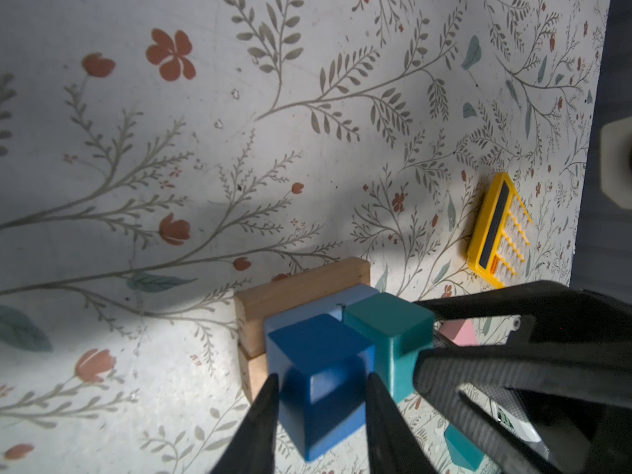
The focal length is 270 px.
From the viewpoint of this photo, the yellow calculator at (494, 233) is 23.4 centimetres away.
The direct distance between the tan bars at (303, 282) and the yellow calculator at (494, 233) works out to 19.4 centimetres.
The range from the camera to the desk at (105, 142) is 9.3 centimetres.
The image puts the tan bars at (303, 282) at a depth of 13.4 centimetres.
From the lens, the spot at pixel (11, 311) is about 8.6 centimetres away.
Between the spot at pixel (292, 234) and the dark blue block at (320, 340), the one lying at greater depth is the spot at pixel (292, 234).
The z-distance from the camera to the spot at pixel (357, 280) is 14.9 centimetres.
Of the spot at pixel (405, 237) and the spot at pixel (96, 327), the more distant from the viewpoint is the spot at pixel (405, 237).
